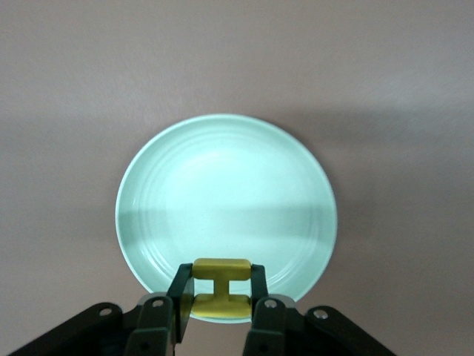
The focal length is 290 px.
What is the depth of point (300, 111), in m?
0.258
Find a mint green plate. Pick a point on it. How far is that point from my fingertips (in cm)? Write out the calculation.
Where the fingertips would meet: pixel (221, 289), depth: about 16.4 cm
Mint green plate: pixel (223, 185), depth: about 27.2 cm
Ahead = object depth - fingertip depth = 27.2 - 16.4 = 10.8 cm
Right of the fingertips: about -0.5 cm
Down from the fingertips: about -5.8 cm
Straight-line distance = sqrt(ahead^2 + right^2 + down^2) = sqrt(10.8^2 + (-0.5)^2 + (-5.8)^2) = 12.3 cm
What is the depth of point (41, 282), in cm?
31.1
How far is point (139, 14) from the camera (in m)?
0.246
